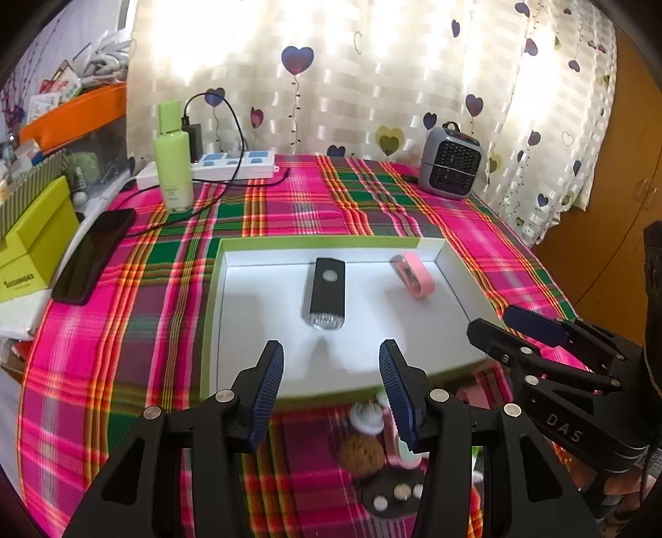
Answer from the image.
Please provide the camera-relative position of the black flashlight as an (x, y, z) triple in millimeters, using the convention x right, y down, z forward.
(-3, 9, 206)
